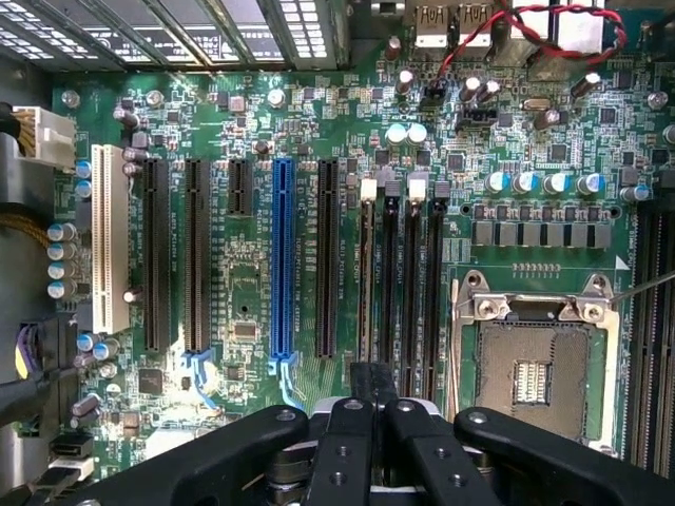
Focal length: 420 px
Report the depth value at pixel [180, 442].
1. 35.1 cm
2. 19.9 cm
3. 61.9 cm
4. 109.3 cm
2
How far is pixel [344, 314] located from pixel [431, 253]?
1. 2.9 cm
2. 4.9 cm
2
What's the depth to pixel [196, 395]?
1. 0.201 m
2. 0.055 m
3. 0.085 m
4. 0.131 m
1
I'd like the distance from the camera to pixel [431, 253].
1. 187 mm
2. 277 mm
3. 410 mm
1
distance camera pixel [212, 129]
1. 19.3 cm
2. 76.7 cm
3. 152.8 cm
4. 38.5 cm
1
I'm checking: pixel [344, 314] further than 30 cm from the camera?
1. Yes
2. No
2
